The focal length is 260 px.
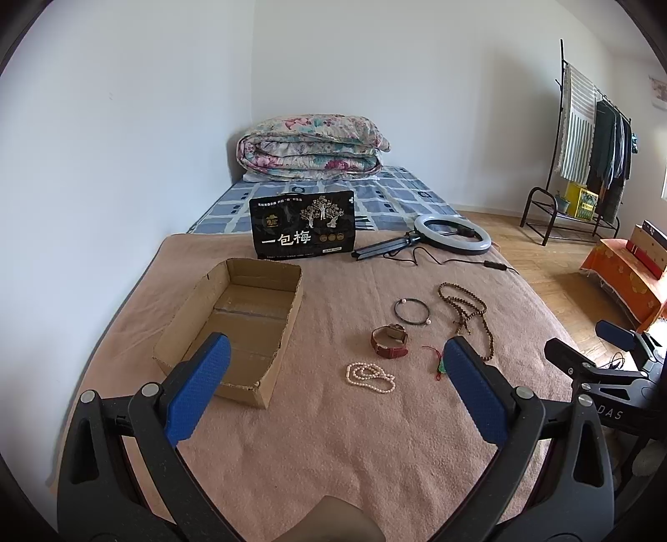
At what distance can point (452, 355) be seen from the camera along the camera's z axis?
0.098 m

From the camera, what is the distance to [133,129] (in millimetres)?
413

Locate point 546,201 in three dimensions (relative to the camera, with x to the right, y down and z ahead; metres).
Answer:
(1.845, -0.527, 1.619)

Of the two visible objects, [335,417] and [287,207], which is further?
[287,207]

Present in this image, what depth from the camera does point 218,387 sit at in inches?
10.21

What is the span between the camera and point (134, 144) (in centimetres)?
43.1

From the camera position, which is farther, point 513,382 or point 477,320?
point 477,320

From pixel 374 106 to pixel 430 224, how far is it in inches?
43.45

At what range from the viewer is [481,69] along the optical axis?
125.2 cm

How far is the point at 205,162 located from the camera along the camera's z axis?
86.3cm

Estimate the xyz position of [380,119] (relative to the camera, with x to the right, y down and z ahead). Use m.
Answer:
(0.308, -0.948, 1.507)

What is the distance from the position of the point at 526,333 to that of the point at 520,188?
202.0 centimetres

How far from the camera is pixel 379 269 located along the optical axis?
570 mm

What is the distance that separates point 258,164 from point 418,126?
1131 mm

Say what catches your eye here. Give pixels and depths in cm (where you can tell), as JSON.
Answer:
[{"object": "pearl string", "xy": [370, 376]}, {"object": "empty open cardboard box", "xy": [246, 323], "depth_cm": 41.0}]

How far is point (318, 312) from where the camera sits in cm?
45.2

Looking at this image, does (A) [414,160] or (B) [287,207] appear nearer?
(B) [287,207]

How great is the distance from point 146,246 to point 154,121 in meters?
0.343
